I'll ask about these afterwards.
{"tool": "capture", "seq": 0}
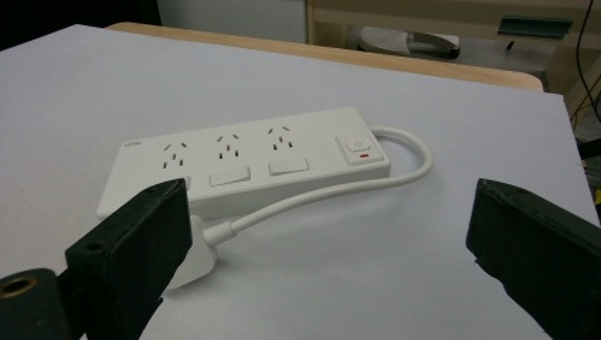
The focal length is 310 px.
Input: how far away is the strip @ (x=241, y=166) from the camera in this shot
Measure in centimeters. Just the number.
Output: 23.5
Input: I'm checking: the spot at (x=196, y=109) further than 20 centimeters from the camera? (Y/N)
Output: Y
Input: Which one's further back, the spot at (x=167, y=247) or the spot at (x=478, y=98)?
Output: spot at (x=478, y=98)
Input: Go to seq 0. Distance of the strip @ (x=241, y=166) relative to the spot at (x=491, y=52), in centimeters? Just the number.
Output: 215.4
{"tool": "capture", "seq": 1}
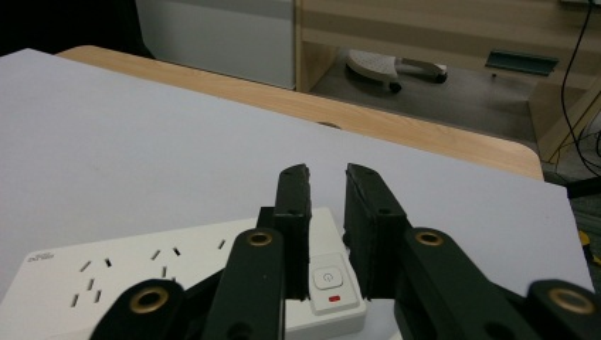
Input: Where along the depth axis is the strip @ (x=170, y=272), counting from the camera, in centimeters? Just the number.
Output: 19.6
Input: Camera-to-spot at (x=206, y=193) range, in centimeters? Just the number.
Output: 28.2
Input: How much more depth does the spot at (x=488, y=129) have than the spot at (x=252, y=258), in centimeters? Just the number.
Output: 139.0
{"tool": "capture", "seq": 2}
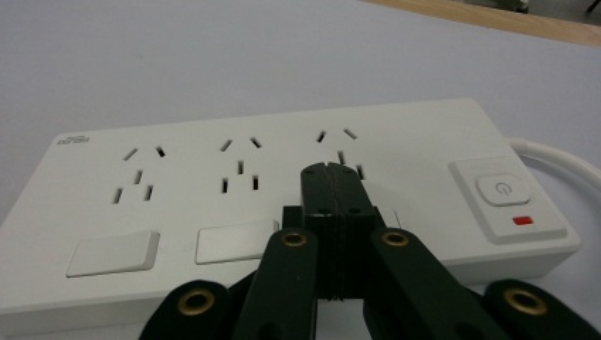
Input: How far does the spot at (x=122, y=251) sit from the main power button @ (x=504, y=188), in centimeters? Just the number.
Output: 14.2
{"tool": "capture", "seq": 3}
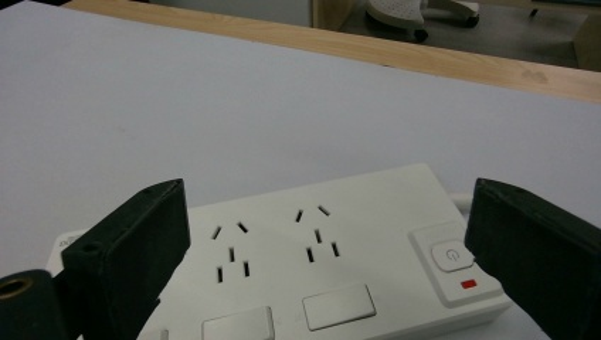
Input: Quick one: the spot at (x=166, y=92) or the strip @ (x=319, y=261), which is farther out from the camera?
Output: spot at (x=166, y=92)
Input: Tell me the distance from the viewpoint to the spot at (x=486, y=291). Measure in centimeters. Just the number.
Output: 13.2
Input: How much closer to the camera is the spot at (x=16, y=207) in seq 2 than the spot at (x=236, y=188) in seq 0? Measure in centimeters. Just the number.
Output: 9.5
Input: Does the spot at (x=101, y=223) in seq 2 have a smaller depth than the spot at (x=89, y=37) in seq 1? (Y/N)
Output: Y
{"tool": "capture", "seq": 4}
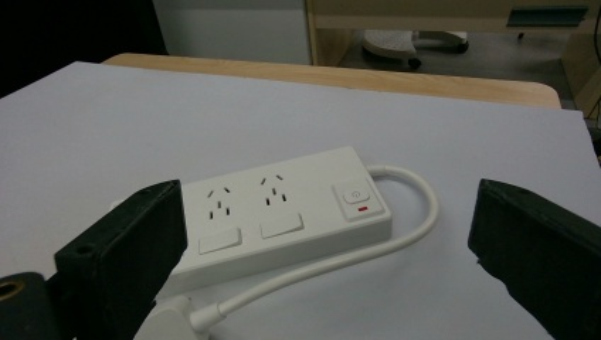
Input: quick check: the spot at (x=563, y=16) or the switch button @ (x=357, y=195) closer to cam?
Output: switch button @ (x=357, y=195)
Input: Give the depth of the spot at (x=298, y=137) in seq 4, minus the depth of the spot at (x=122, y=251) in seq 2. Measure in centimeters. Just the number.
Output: 22.4
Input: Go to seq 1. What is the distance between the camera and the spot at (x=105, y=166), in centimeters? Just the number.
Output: 30.7
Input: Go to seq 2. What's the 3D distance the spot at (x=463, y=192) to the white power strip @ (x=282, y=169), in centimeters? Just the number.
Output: 7.2
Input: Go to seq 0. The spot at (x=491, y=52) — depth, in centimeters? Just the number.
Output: 186.0
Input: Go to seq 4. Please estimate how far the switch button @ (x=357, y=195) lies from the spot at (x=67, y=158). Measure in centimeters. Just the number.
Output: 34.3
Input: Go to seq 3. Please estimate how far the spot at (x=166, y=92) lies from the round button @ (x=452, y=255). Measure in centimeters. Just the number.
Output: 26.9
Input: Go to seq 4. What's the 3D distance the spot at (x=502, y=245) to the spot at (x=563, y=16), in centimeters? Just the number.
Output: 143.0
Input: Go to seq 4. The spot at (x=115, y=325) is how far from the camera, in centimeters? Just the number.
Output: 6.0
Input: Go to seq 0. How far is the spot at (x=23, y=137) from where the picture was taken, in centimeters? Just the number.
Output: 31.9
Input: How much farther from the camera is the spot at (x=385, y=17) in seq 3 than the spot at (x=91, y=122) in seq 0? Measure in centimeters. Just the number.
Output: 121.8
